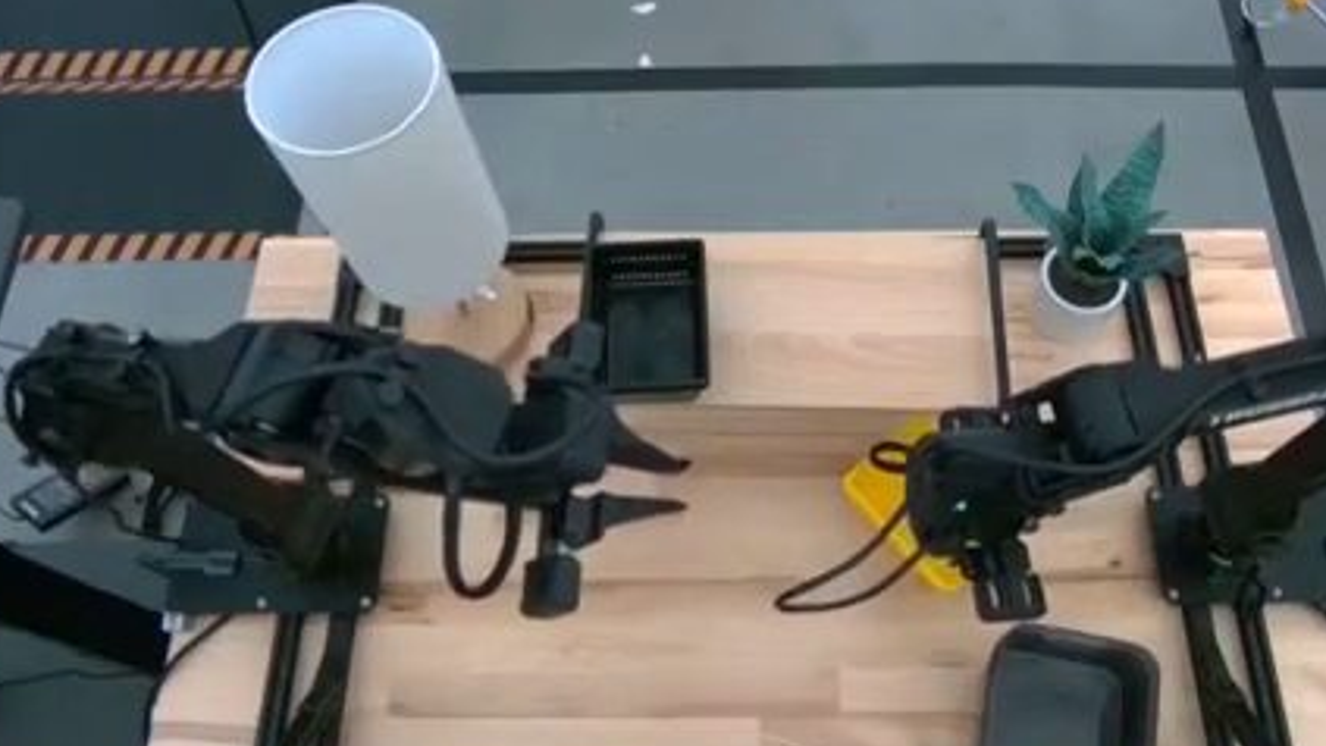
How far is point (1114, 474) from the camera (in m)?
0.660
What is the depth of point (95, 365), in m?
0.592
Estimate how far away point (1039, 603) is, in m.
0.784
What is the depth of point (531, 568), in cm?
59.2
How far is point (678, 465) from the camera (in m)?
0.656
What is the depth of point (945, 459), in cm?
68.8
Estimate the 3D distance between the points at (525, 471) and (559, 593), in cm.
7.3
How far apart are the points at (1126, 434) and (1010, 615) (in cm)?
19.9
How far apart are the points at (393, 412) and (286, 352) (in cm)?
9.8
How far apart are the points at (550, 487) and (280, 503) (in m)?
0.424
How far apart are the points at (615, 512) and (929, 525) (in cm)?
27.0
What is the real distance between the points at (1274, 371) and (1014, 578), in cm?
25.0
